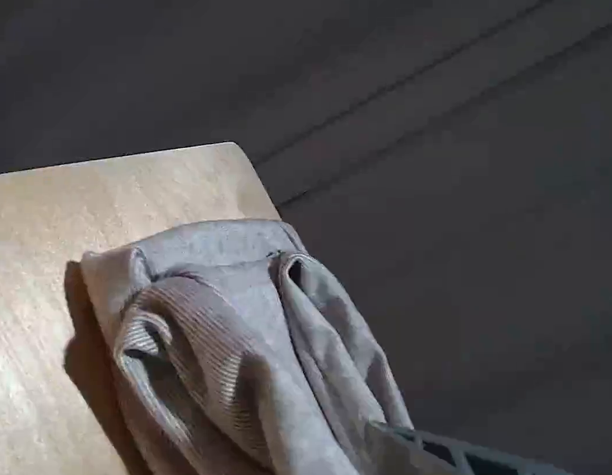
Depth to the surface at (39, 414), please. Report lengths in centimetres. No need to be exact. approximately 14 centimetres
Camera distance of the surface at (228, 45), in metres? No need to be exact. approximately 0.90 metres
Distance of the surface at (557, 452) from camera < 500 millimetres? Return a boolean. false
